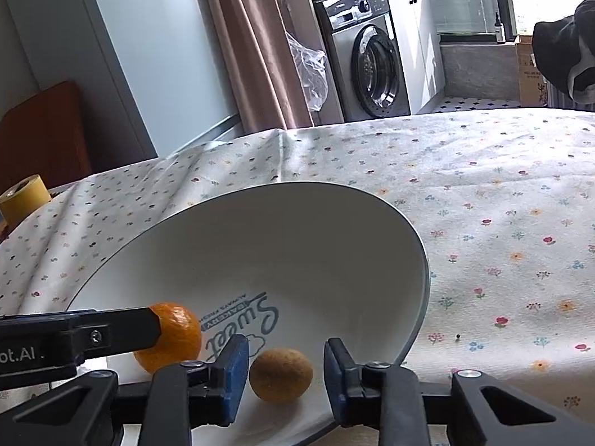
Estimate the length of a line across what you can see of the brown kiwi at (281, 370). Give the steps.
True span ≈ 2.5 cm
Edge pixels: (281, 347), (281, 404)
Span in the image = 404 − 347 = 57 px
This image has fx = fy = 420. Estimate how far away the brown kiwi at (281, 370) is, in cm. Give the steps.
Distance = focal length × true span / span in the image = 420 × 2.5 / 57 = 18.4 cm
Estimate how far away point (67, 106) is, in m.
0.99
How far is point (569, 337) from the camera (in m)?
0.16
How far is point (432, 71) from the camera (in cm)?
227.2
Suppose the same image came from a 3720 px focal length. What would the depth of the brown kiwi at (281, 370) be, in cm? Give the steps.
Distance = focal length × true span / span in the image = 3720 × 2.5 / 57 = 163.2 cm
